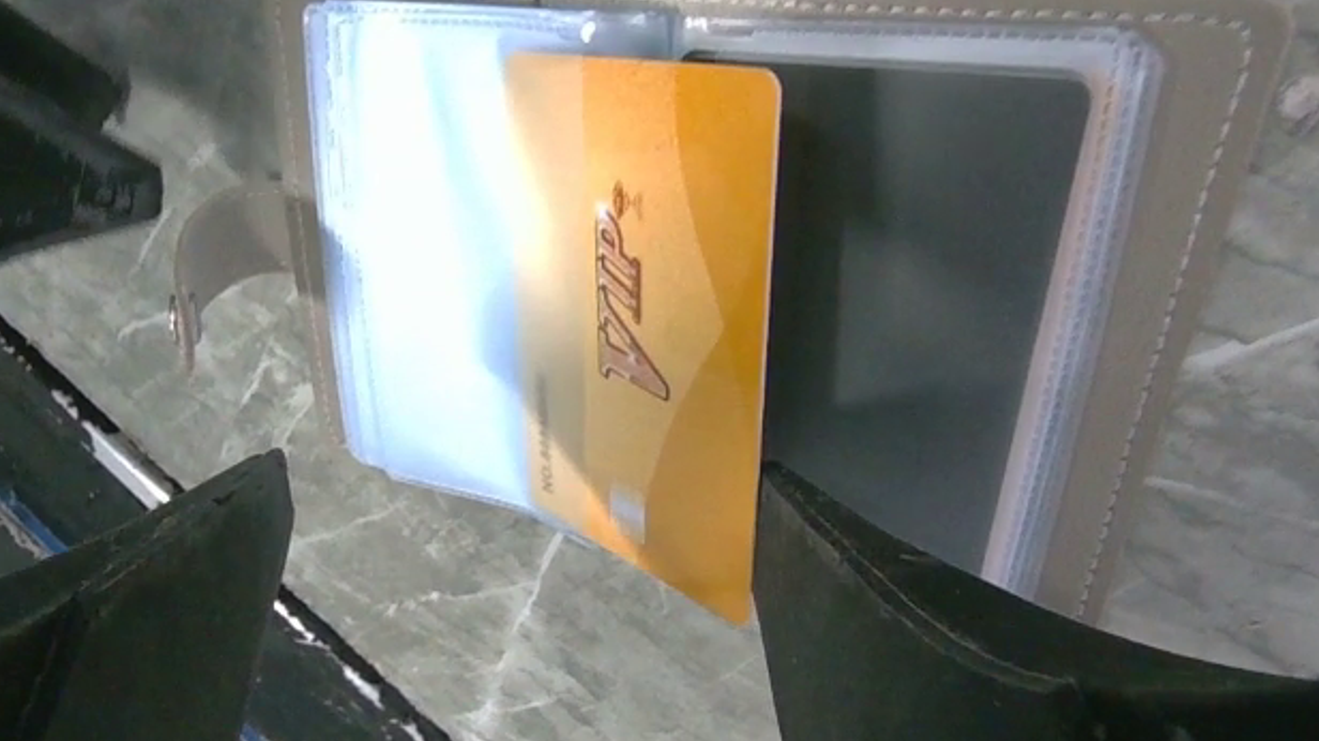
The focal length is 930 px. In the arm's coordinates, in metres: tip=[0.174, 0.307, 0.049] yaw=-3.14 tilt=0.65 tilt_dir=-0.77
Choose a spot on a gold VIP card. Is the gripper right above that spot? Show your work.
Gold VIP card: at (647, 133)
Spot straight below the gripper: (566, 427)
Error right in the image ≈ 0.015 m
Error up in the image ≈ 0.054 m
Image right, in the arm's axes = (cos(yaw), sin(yaw)) = (cos(-3.14), sin(-3.14)) = (-1.000, -0.002)
Image up, in the arm's axes = (-sin(yaw), cos(yaw)) = (0.002, -1.000)
Move = error right × image right + error up × image up = 0.015 × (-1.000, -0.002) + 0.054 × (0.002, -1.000) = (-0.015, -0.054) m
Goal = tip + move = (0.174, 0.307) + (-0.015, -0.054) = (0.159, 0.253) m
Distance to move = √((-0.015)² + (-0.054)²) = 0.056 m
Lined up (within 0.02 m)? 0.056 ≥ 0.02, so no
